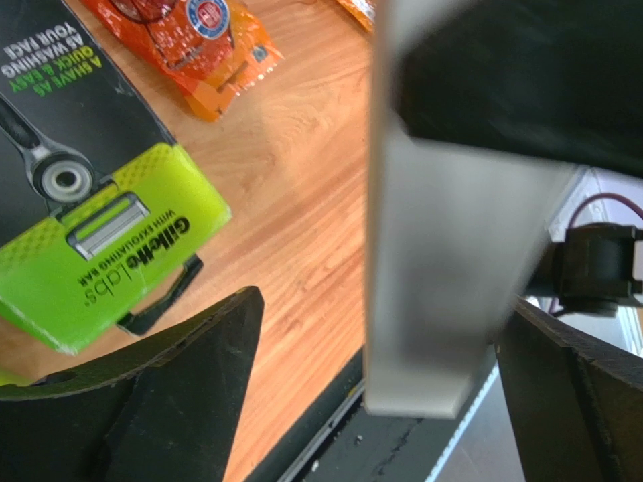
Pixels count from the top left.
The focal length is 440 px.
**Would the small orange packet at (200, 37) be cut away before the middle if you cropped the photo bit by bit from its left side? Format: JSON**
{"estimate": "yes"}

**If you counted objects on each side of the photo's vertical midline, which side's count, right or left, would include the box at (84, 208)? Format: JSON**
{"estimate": "left"}

